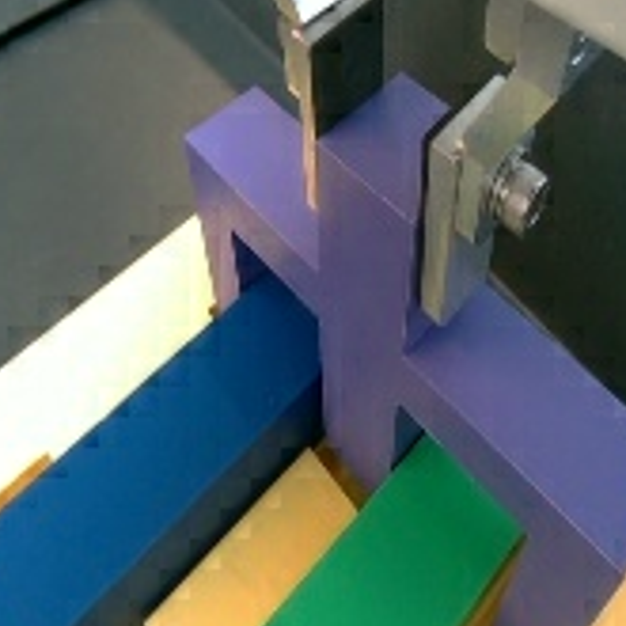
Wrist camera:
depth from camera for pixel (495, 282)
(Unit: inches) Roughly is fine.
12in
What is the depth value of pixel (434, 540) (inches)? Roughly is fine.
7in
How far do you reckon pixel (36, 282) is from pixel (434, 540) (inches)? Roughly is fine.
10in
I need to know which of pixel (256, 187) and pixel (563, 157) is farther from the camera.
Pixel (563, 157)
